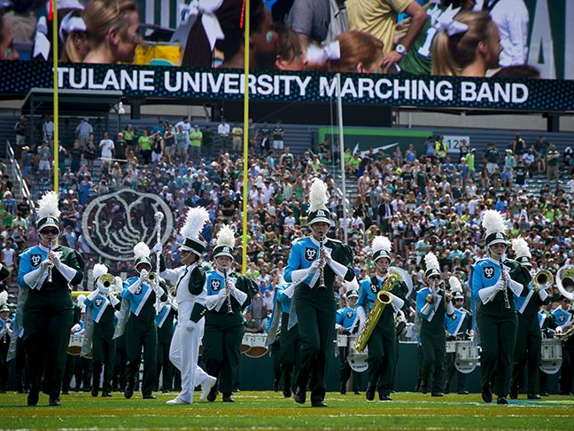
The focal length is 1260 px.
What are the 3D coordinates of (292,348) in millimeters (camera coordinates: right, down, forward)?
(89, 2056, 19484)

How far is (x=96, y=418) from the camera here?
41.6 ft

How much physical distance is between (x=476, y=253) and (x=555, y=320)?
9.97m

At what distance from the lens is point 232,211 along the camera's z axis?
113 ft

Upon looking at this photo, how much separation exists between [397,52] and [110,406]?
1313 inches

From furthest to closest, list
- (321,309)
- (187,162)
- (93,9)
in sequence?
(93,9), (187,162), (321,309)

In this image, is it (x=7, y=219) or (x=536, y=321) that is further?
(x=7, y=219)

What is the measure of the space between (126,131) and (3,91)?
7653 millimetres

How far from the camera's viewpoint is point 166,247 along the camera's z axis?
31540 millimetres

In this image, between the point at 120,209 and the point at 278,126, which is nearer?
the point at 120,209

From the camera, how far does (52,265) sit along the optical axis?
14.5 m

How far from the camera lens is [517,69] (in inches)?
1903

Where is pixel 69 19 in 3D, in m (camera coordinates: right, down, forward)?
(-7.58, -6.84, 44.09)

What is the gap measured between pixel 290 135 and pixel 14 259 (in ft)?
49.6

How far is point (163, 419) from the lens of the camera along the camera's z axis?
12.5 meters

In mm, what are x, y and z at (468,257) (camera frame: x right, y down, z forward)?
(4790, 1113, 33370)

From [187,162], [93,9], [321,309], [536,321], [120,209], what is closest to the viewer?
[321,309]

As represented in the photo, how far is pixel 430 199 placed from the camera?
3775cm

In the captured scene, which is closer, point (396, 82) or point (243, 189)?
point (243, 189)

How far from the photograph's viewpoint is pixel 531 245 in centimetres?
3564

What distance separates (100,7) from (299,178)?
470 inches

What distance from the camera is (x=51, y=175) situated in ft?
115

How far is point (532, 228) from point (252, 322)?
11427mm
